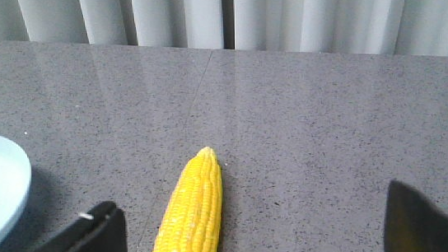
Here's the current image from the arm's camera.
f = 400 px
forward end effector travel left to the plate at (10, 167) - 28.2 cm
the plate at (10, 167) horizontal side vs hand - Left
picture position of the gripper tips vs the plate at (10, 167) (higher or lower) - Lower
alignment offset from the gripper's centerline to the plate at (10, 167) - Left 25.6 cm / down 12.9 cm
